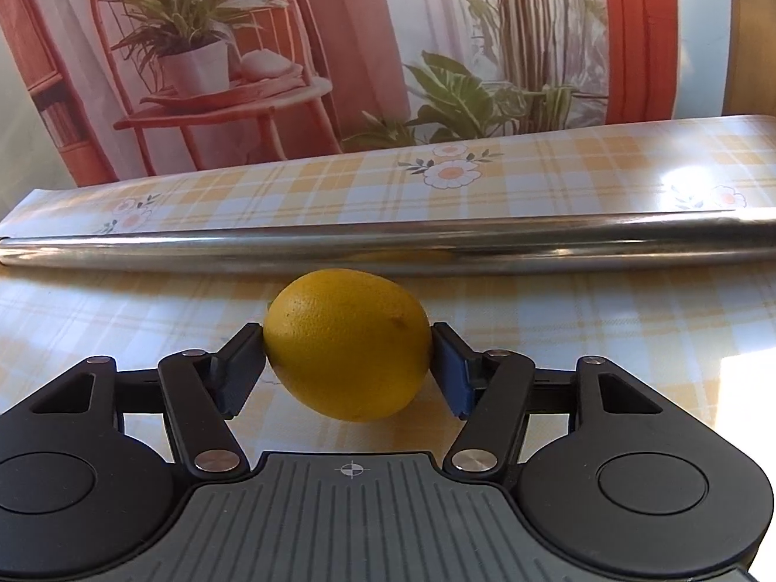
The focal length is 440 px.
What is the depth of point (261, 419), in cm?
17.3
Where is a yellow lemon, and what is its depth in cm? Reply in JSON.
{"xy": [349, 342], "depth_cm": 11.9}
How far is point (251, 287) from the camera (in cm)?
24.1
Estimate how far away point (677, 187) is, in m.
0.214
